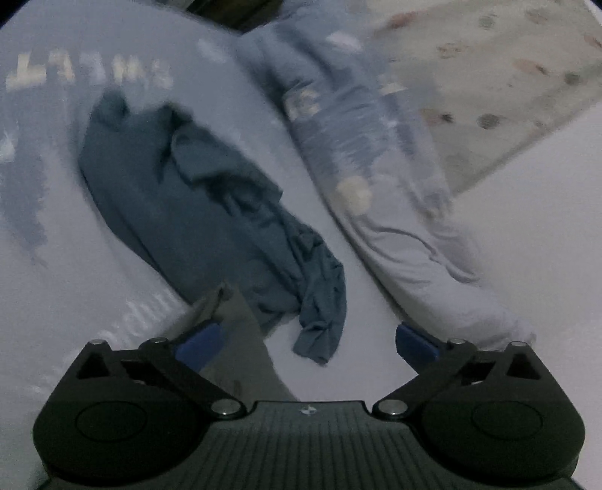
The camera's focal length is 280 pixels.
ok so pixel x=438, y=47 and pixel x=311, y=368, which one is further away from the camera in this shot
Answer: pixel x=438, y=47
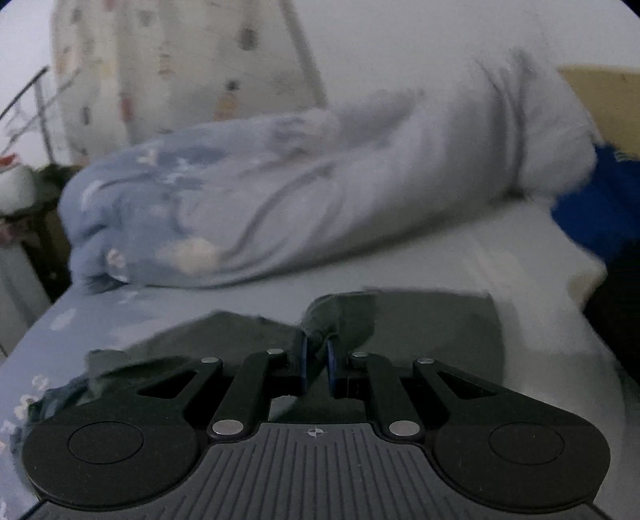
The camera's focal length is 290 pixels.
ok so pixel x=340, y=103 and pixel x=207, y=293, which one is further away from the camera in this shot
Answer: pixel x=340, y=103
